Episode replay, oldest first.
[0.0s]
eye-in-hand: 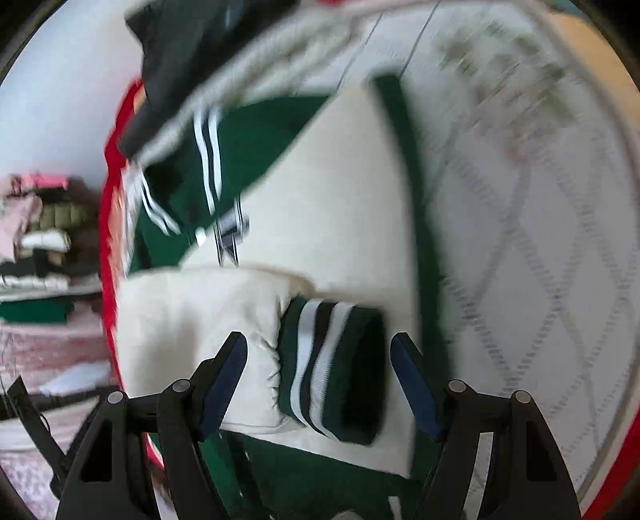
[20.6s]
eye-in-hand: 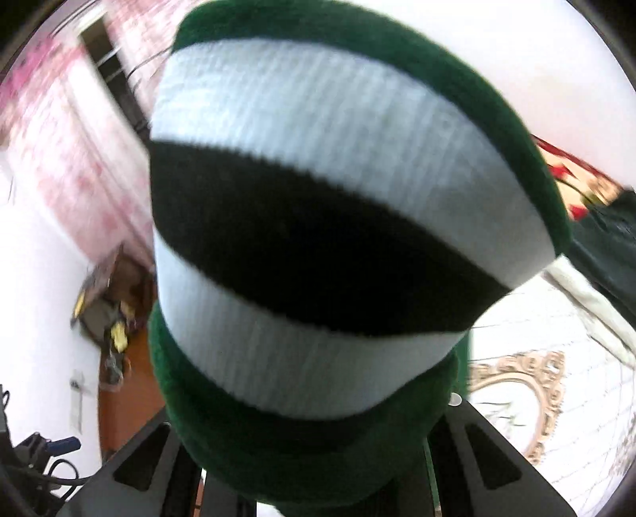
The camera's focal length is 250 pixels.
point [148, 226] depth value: 1.496 metres
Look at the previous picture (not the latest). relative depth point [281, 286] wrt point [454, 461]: 0.118 metres
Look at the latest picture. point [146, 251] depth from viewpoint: 1.568 metres
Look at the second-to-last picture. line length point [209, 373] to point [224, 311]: 0.106 metres
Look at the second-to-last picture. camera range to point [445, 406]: 0.065 metres
